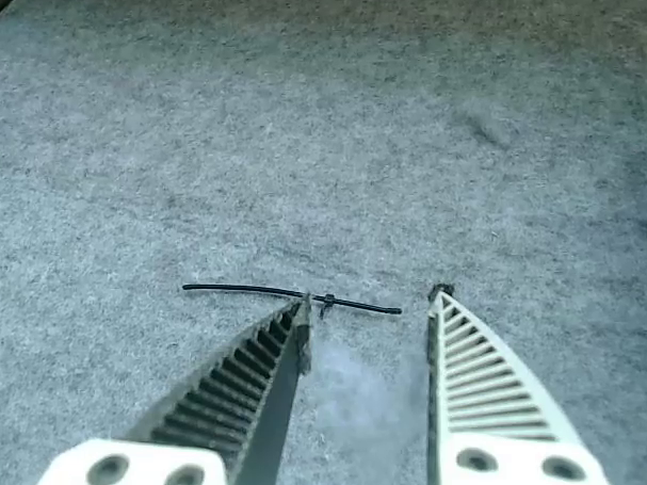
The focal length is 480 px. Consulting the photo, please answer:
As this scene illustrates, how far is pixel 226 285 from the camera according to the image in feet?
0.79

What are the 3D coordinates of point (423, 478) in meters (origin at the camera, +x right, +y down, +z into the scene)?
(0.039, 0.092, 0.188)

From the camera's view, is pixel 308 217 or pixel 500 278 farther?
pixel 308 217

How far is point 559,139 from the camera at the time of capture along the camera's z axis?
0.26 m

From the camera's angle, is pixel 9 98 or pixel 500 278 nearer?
pixel 500 278

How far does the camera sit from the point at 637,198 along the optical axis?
0.779ft

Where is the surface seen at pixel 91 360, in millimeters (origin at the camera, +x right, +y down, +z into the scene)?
(-112, 57, 234)

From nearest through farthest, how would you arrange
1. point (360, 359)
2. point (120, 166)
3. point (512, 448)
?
point (512, 448) < point (360, 359) < point (120, 166)

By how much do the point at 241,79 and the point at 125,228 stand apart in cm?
12.8

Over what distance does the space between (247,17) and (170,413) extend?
33.7 centimetres

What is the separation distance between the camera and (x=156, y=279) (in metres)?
0.25

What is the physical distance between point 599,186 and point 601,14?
0.462ft

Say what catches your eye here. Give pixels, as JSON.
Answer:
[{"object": "thin black tie", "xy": [251, 290]}]

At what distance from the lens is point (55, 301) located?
0.25m

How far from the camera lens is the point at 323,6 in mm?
354

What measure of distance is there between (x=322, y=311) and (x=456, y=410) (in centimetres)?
13.9

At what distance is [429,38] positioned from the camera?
320mm

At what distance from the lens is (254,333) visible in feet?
0.39
